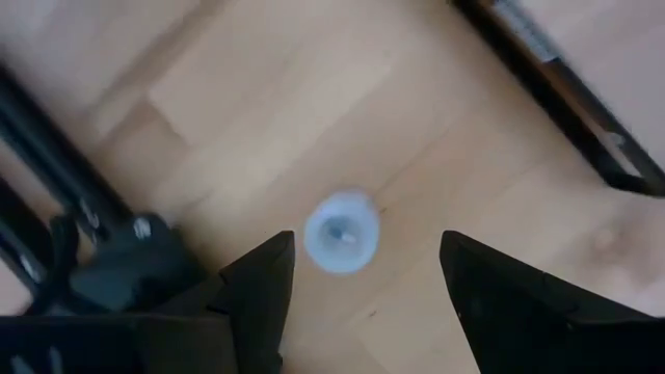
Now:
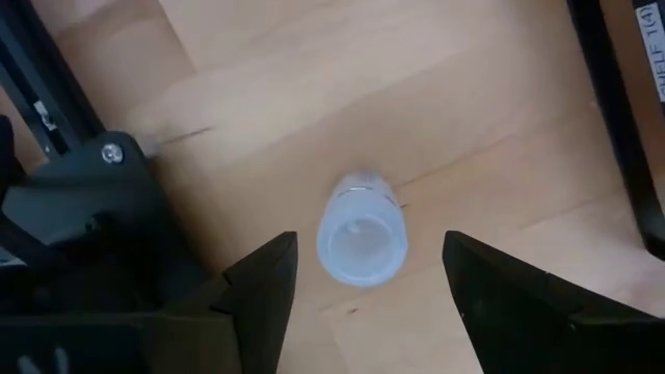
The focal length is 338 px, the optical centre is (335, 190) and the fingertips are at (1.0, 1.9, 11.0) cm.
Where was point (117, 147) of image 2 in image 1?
[146, 223]
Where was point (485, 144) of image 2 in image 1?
[435, 137]
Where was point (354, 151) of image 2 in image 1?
[330, 176]
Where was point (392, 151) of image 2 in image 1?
[360, 167]
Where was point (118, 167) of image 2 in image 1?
[149, 239]
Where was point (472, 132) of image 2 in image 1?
[420, 131]
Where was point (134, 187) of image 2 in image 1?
[165, 253]
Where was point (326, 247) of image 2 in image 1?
[320, 254]
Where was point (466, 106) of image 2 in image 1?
[408, 112]
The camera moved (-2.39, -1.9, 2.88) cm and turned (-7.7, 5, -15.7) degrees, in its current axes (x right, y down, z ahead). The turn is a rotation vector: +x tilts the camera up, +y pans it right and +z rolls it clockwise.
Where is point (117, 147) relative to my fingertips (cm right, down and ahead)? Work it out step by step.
Match in image 1: (146, 223)
Lens distortion: small
With the camera's turn undone = (146, 223) rotated by (7.7, -5, 15.7) degrees = (108, 119)
Disparity in y = 119 − 147 = -28 px
Pixels from centre = 119 − 190 = -71 px
Depth = (focal length × move down − pixels from centre × move ahead) ÷ disparity = (338 × (-1.9) − (-71) × 2.88) ÷ (-28) = (-642.2 − (-204.48)) ÷ (-28) = -437.72 ÷ (-28) = 15.6 cm
Right of the camera = (x − centre x) × depth ÷ focal length = (117 − 335) × 15.6 ÷ 338 = -10.1 cm
Down from the camera = (y − centre y) × depth ÷ focal length = (147 − 190) × 15.6 ÷ 338 = -2.0 cm
From the fingertips = (right, down, depth) − fingertips = (-10.1, -2.0, 15.6) − (1.0, 1.9, 11.0) = (-11.1, -3.9, 4.6) cm
Is that point where the fingertips would close? no
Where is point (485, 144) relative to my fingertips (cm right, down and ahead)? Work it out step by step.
Match in image 1: (435, 137)
Lens distortion: small
With the camera's turn undone = (435, 137) rotated by (7.7, -5, 15.7) degrees = (423, 117)
Disparity in x = 423 − 485 = -62 px
Pixels from centre = 423 − 335 = 88 px
Depth = (focal length × move right − pixels from centre × move ahead) ÷ disparity = (338 × (-2.39) − 88 × 2.88) ÷ (-62) = (-807.82 − 253.44) ÷ (-62) = -1061.26 ÷ (-62) = 17.1 cm
Right of the camera = (x − centre x) × depth ÷ focal length = (485 − 335) × 17.1 ÷ 338 = 7.6 cm
Down from the camera = (y − centre y) × depth ÷ focal length = (144 − 190) × 17.1 ÷ 338 = -2.3 cm
From the fingertips = (right, down, depth) − fingertips = (7.6, -2.3, 17.1) − (1.0, 1.9, 11.0) = (6.6, -4.2, 6.1) cm
Is that point where the fingertips would close? no
